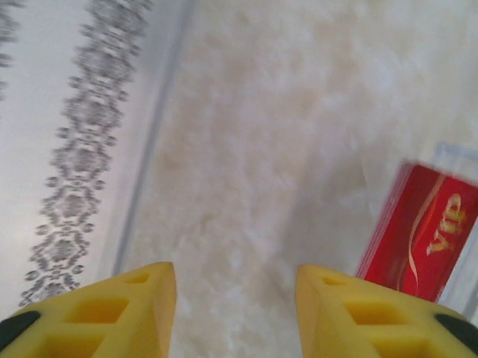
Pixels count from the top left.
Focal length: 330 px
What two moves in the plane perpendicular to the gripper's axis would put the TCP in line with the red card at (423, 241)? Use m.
Move 0.086 metres right and 0.028 metres down.
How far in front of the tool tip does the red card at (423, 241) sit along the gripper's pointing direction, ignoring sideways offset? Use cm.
Close to 5.0 centimetres.
